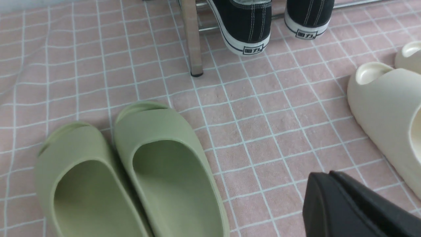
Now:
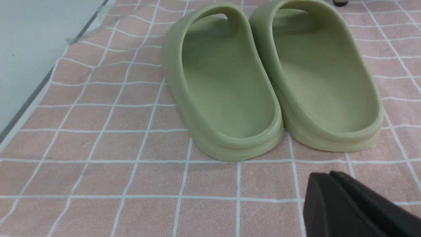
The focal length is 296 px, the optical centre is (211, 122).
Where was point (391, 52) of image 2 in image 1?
[238, 137]
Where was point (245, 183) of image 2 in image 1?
out of view
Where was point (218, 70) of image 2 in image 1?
[94, 203]
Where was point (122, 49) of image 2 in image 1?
out of view
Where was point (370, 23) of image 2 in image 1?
[222, 99]
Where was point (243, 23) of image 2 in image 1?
[106, 167]
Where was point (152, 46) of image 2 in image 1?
[23, 168]
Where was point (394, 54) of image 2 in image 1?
[240, 139]
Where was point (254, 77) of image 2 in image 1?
[126, 216]
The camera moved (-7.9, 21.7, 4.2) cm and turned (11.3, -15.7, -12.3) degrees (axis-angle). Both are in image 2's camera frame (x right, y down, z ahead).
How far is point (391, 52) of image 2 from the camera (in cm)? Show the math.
In image 1: (238, 137)
Lens distortion: small
Corrected for the turn = (238, 137) rotated by (-11.3, 15.7, 12.3) degrees = (315, 215)
Shift in y = 215 - 52 = 163 px
Pixels from centre = 215 - 122 = 93 px
Depth = (focal length * move down - pixels from centre * move ahead) / shift = (296 * 21.7 - 93 * 4.2) / 163 = (6423.2 - 390.6) / 163 = 6032.6 / 163 = 37.0 cm
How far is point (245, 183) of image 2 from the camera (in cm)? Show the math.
In image 1: out of view, so can't triangulate
Estimated depth: about 25.7 cm
